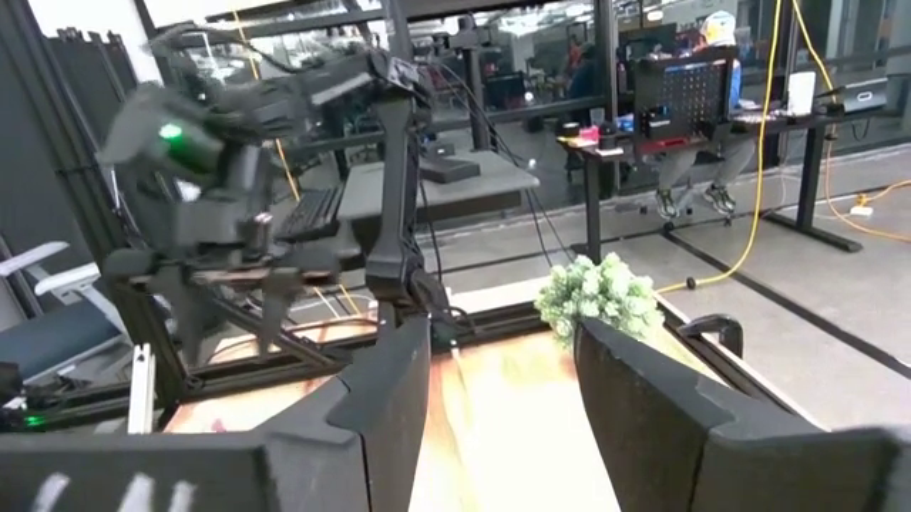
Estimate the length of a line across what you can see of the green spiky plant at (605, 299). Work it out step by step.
True size ≈ 14.5 cm
Opposite edges: (535, 304), (653, 296)
Apparent size = √((653 − 535)² + (304 − 296)²) = 118 px
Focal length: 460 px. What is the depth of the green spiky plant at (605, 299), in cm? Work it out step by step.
Depth = focal length × true size / apparent size = 460 × 14.5 / 118 = 56.5 cm
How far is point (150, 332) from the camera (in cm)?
61.7
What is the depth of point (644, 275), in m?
2.65
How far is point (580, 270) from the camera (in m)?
0.59
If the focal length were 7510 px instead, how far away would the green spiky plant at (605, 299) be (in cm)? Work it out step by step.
Depth = focal length × true size / apparent size = 7510 × 14.5 / 118 = 922.8 cm
